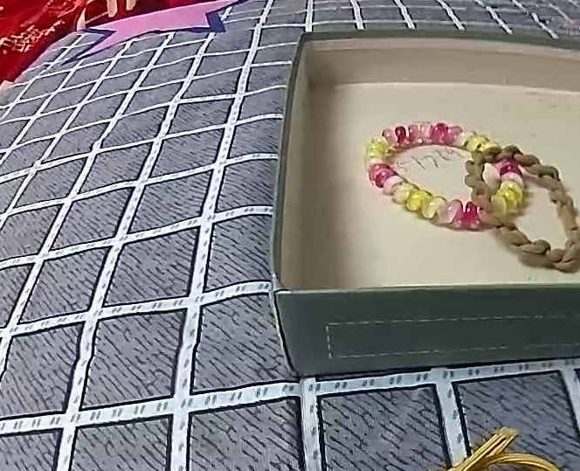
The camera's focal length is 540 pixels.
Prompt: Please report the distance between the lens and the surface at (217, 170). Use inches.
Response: Looks like 9.9 in.

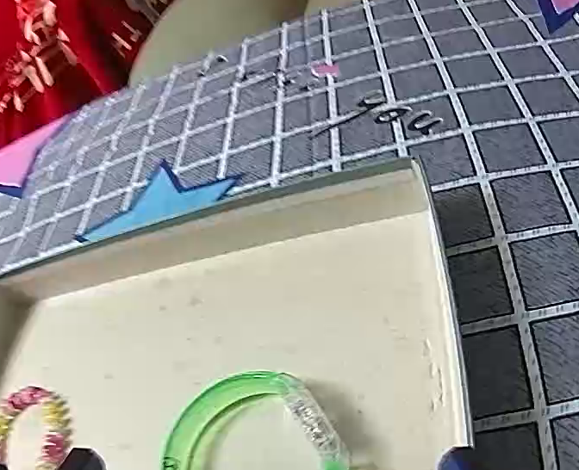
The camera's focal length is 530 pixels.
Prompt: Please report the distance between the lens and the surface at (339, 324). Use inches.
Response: Looks like 9.3 in.

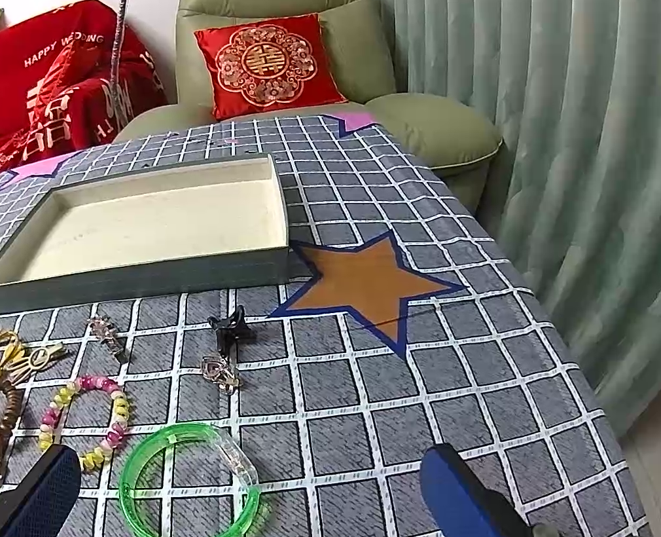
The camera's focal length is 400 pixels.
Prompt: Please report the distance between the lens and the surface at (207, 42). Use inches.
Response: Looks like 45.6 in.

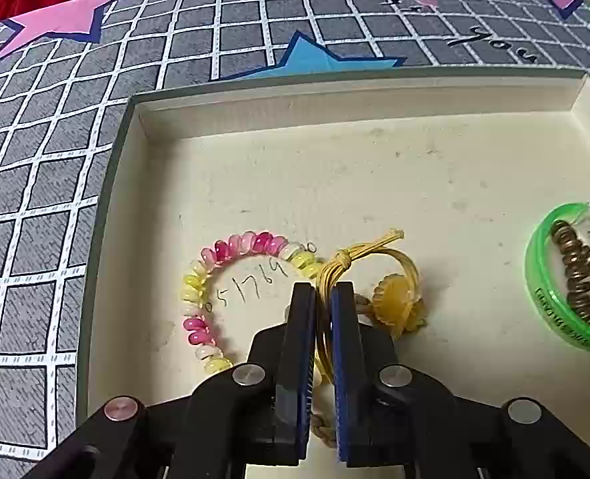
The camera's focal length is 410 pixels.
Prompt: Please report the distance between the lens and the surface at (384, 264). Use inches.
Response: Looks like 7.0 in.

